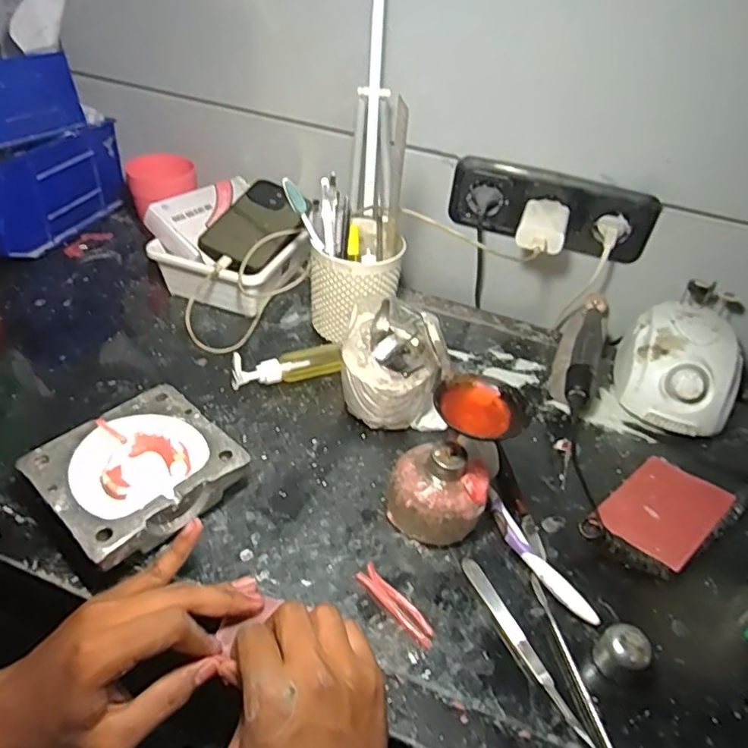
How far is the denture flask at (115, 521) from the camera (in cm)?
45.0
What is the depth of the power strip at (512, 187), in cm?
64.3
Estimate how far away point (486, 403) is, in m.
0.42
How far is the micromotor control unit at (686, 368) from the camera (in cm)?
61.4
